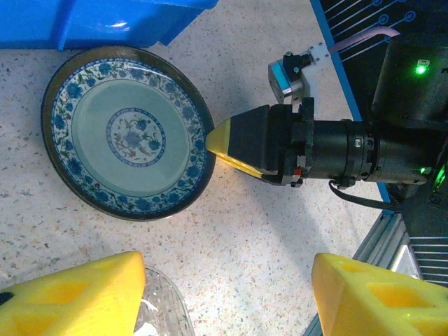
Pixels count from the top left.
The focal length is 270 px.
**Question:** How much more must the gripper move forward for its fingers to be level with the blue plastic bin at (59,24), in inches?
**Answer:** 5.2

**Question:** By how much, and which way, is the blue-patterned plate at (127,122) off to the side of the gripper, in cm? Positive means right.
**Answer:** -8.9

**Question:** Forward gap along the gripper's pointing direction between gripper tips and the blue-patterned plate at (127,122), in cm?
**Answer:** 16.0

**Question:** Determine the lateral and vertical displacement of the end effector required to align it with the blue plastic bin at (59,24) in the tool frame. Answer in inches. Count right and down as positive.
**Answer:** (-4.4, -3.0)

